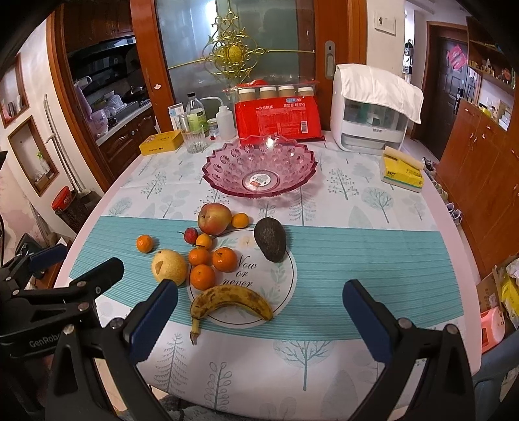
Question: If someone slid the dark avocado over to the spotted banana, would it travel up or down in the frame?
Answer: Down.

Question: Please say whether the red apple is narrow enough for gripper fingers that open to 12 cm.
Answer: Yes.

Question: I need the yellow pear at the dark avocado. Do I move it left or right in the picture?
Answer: Right.

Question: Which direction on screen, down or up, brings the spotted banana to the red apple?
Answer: Up.

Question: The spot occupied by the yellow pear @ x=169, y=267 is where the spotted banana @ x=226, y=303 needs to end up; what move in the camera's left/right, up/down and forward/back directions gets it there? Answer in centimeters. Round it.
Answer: Left by 10 cm; up by 5 cm; forward by 1 cm.

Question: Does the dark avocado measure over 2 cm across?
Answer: Yes.

